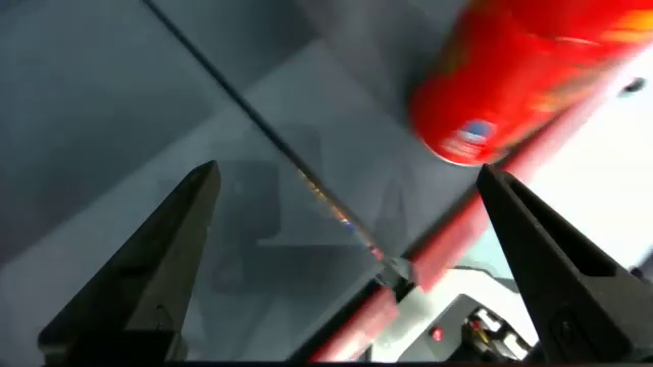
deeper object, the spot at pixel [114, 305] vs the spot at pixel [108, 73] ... The spot at pixel [108, 73].
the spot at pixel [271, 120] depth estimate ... 19.8 cm.
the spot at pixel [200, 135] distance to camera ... 19.4 cm.
